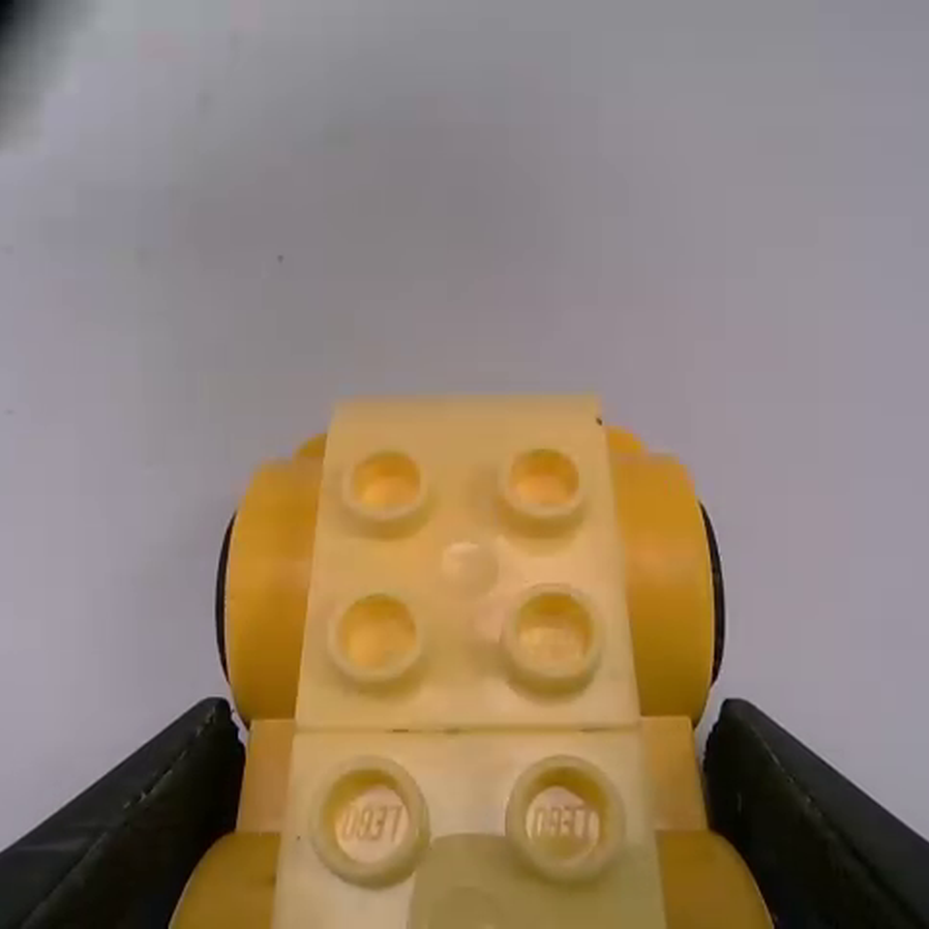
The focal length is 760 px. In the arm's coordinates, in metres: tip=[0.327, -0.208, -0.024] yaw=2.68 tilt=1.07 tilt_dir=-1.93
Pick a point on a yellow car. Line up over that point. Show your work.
Yellow car: pixel (475, 668)
Going straight down, the gripper lands at: (467, 746)
Gap right in the picture: about 0.006 m
Gap up in the picture: about -0.001 m
Picture right, in the arm's axes = (cos(yaw), sin(yaw)) = (cos(2.68), sin(2.68)) = (-0.895, 0.445)
Picture up, in the arm's axes = (-sin(yaw), cos(yaw)) = (-0.445, -0.895)
Move = gap right * picture right + gap up * picture up = 0.006 * (-0.895, 0.445) + (-0.001) * (-0.445, -0.895) = (-0.005, 0.004) m
New position = tip + move = (0.327, -0.208) + (-0.005, 0.004) = (0.322, -0.204) m
Length of the move = sqrt((-0.005)^2 + 0.004^2) = 0.006 m
Already lined up (within 0.02 m)? 0.006 < 0.02, so yes
